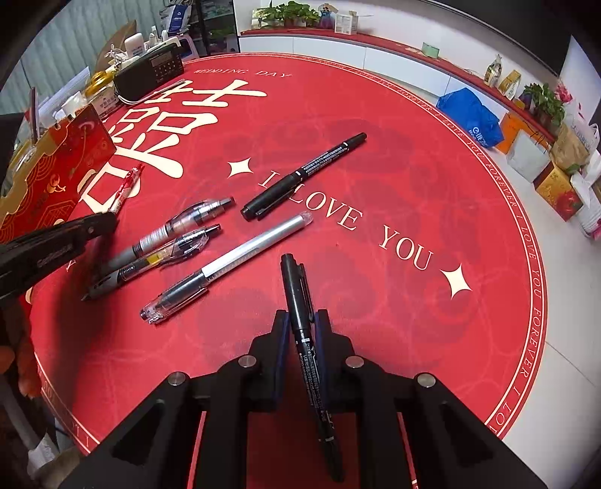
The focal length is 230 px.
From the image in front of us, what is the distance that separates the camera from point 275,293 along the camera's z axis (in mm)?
138

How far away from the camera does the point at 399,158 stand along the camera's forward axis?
192 millimetres

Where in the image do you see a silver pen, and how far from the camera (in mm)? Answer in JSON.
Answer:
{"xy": [229, 265], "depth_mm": 138}

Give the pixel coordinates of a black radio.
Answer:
(150,73)

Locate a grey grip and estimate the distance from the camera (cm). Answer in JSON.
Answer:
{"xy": [169, 231], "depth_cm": 14.8}

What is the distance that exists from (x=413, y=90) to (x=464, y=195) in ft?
4.818

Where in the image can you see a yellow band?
[157,259]

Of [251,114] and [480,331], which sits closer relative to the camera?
[480,331]

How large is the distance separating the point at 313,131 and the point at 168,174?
0.488 feet

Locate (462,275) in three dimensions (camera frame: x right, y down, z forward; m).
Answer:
(0.118, 0.013, 0.140)

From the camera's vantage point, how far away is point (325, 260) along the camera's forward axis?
5.77 inches

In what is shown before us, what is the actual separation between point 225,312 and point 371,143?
0.196 metres

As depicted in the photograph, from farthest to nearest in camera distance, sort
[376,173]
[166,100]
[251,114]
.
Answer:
[166,100] → [251,114] → [376,173]

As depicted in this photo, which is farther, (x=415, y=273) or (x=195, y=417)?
(x=415, y=273)

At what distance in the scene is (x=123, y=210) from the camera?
17.1 centimetres

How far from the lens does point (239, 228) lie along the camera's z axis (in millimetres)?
158

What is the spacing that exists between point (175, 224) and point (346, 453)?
0.614ft

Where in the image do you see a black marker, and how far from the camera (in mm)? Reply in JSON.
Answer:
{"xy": [306, 338], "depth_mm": 112}

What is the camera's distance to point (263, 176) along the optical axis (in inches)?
7.06

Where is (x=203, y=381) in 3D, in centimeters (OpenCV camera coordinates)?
(-3.6, 4.4, 6.9)

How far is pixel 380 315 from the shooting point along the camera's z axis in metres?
0.131

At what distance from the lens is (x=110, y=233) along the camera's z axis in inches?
6.24
